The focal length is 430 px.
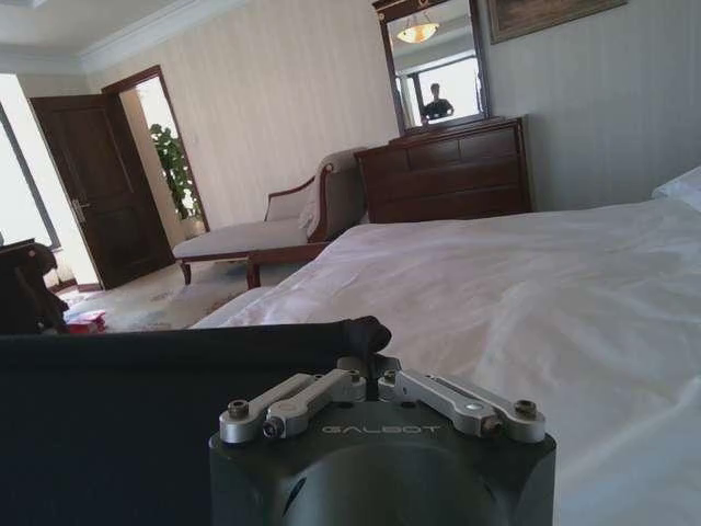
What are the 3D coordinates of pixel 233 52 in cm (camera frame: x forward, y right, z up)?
(384.9, -100.4, 193.7)

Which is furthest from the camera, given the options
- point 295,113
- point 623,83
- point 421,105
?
point 295,113

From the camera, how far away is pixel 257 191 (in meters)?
4.258

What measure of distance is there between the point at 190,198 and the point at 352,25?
2912 millimetres

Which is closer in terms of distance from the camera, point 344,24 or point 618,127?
point 618,127

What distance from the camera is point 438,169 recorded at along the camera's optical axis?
2.929 metres

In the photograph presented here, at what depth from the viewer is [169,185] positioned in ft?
17.170

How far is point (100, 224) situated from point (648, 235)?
16.155 feet

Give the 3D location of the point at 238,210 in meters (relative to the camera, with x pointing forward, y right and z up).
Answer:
(4.460, -1.110, 0.577)

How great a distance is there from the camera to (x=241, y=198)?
4385 millimetres

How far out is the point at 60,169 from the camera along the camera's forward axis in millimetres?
4282

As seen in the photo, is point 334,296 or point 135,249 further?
point 135,249

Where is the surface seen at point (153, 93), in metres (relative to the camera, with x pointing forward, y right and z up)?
(4.714, -2.114, 1.913)

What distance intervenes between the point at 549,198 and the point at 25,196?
17.035 ft

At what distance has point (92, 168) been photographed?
14.855ft

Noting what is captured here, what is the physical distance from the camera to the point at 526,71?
291.5cm

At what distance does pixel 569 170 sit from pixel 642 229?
226.7cm

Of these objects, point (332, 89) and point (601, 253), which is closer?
point (601, 253)

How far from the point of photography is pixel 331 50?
3458mm

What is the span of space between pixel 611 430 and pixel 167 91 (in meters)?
4.828

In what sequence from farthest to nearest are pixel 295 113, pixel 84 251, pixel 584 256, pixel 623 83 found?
pixel 84 251 → pixel 295 113 → pixel 623 83 → pixel 584 256

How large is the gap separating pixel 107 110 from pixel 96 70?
43.7cm

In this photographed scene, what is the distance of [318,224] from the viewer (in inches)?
125.20
